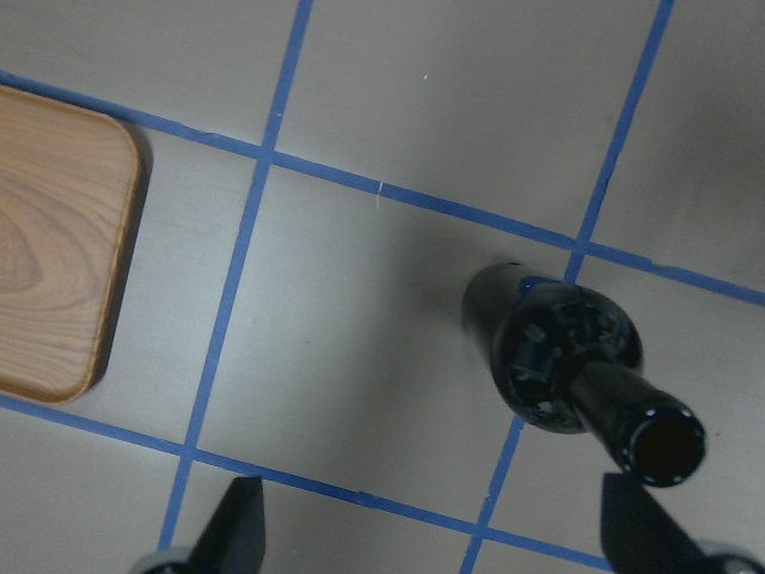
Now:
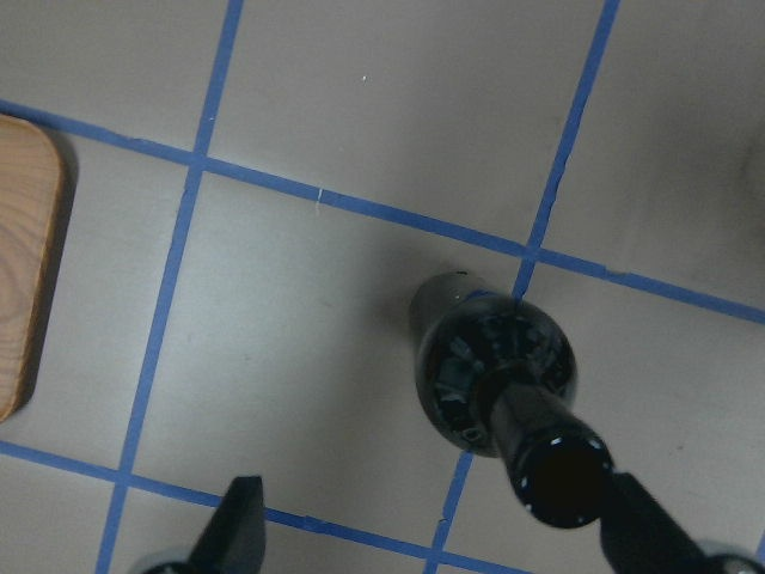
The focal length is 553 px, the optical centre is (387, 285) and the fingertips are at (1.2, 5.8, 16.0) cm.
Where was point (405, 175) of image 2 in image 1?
[462, 170]
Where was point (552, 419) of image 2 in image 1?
[644, 393]
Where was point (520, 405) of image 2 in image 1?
[607, 383]
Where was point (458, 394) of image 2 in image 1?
[534, 374]
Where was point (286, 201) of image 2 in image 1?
[347, 194]
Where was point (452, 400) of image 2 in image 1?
[529, 380]
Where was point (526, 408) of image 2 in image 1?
[614, 386]
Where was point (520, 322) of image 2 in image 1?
[589, 309]
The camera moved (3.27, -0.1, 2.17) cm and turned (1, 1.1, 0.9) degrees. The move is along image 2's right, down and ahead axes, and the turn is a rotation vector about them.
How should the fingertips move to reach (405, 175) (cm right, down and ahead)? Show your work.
Match in image 1: (462, 170)
Lens distortion: small
Corrected for the turn = (462, 170) rotated by (-1, -1.1, -0.9) degrees = (449, 179)
Disparity in x = 449 - 405 = 44 px
Pixels from centre = 449 - 387 = 62 px
Depth = (focal length · move right - pixels from centre · move ahead) / disparity = (553 · 3.27 - 62 · 2.17) / 44 = (1808.31 - 134.54) / 44 = 1673.77 / 44 = 38.0 cm
Right of the camera = (x - centre x) · depth / focal length = (405 - 387) · 38.0 / 553 = 1.2 cm
Down from the camera = (y - centre y) · depth / focal length = (175 - 285) · 38.0 / 553 = -7.6 cm
Offset = (right, down, depth) - fingertips = (1.2, -7.6, 38.0) - (1.2, 5.8, 16.0) = (0.0, -13.4, 22.0) cm
Would the fingertips close on that exact spot? no
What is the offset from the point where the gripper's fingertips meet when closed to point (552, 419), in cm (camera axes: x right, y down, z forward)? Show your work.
Match in image 1: (644, 393)
Lens distortion: small
Corrected for the turn = (644, 393) rotated by (-1, -1.1, -0.9) degrees = (634, 398)
Disparity in x = 634 - 552 = 82 px
Pixels from centre = 634 - 387 = 247 px
Depth = (focal length · move right - pixels from centre · move ahead) / disparity = (553 · 3.27 - 247 · 2.17) / 82 = (1808.31 - 535.99) / 82 = 1272.32 / 82 = 15.5 cm
Right of the camera = (x - centre x) · depth / focal length = (552 - 387) · 15.5 / 553 = 4.6 cm
Down from the camera = (y - centre y) · depth / focal length = (419 - 285) · 15.5 / 553 = 3.8 cm
Offset = (right, down, depth) - fingertips = (4.6, 3.8, 15.5) - (1.2, 5.8, 16.0) = (3.4, -2.0, -0.5) cm
Would the fingertips close on that exact spot? no
